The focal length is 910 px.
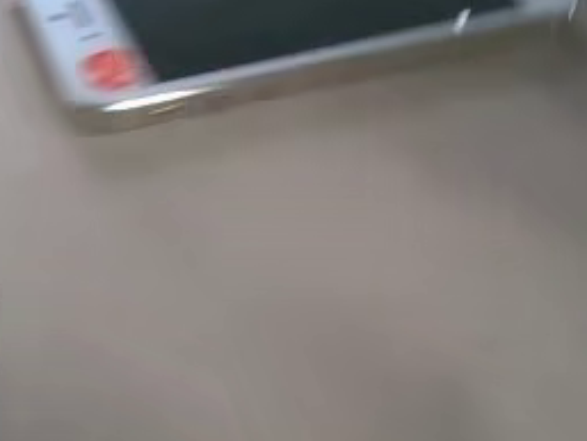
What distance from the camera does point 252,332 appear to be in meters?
0.132

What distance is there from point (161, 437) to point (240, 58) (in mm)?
84

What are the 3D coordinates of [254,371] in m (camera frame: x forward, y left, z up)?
(0.128, 0.006, -0.022)

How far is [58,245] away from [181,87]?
0.139 feet

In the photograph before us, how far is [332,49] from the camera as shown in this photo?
0.596 ft

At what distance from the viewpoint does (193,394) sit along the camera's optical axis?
0.123 meters

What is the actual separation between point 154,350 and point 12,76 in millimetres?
70

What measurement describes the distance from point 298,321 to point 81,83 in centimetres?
6.4

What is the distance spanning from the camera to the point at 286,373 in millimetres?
128

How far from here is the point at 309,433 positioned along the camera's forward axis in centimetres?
12.2

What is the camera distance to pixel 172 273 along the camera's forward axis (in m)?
0.140

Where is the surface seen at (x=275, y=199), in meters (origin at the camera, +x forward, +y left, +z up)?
(0.155, 0.003, 0.003)

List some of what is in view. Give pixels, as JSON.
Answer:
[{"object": "phone", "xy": [293, 1]}]

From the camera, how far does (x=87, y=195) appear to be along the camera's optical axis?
150 mm

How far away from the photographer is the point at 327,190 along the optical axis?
158mm
